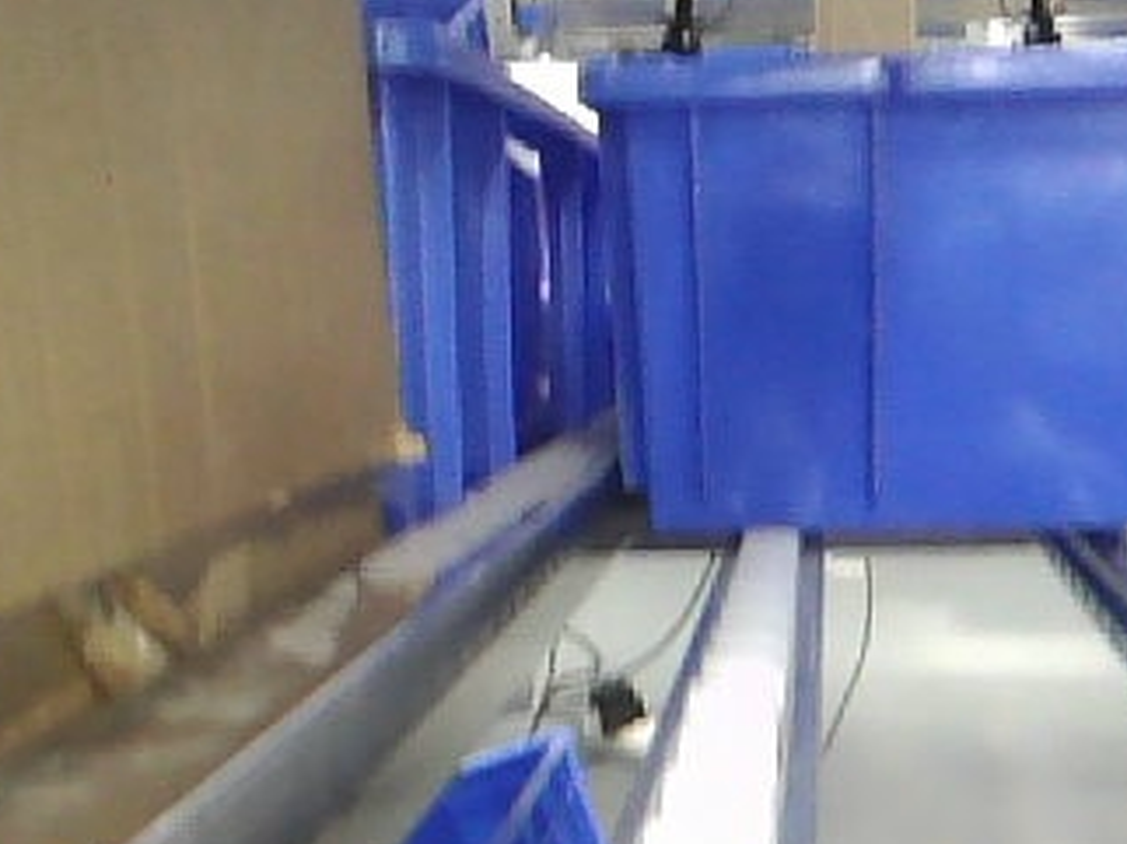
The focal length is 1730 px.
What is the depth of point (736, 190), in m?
0.657
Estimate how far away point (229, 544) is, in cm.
40.8
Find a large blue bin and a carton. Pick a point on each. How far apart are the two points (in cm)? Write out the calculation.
Large blue bin: at (1048, 267), depth ≈ 66.1 cm
Carton: at (50, 306), depth ≈ 31.8 cm
Offset in the image plane ≈ 25.0 cm
Depth offset = 66.1 - 31.8 = 34.3 cm
Total distance = √(offset in the image plane² + depth offset²) = √(25.0² + 34.3²) = 42.4 cm
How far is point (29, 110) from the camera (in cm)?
31.3
